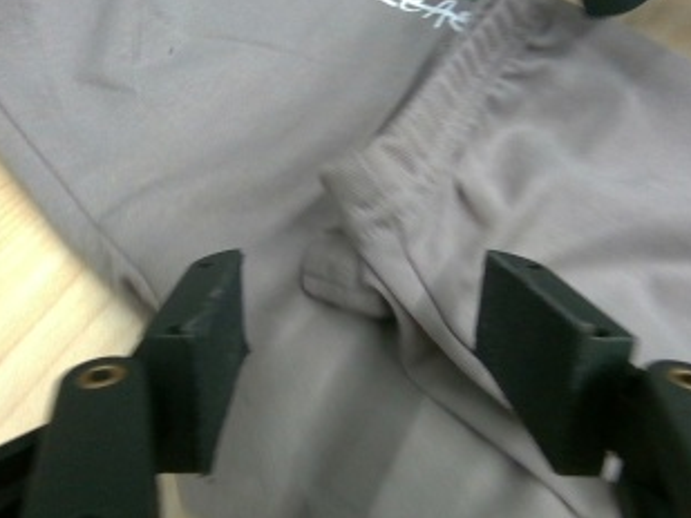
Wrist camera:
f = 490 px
The straight-line distance between the ribbed hem located at (428, 121) and pixel (448, 360) is 87 mm.
The straight-line distance between pixel (553, 409) and pixel (61, 123) is 167 mm.
The straight-line distance between pixel (564, 139) and pixel (318, 88) is 94 mm.
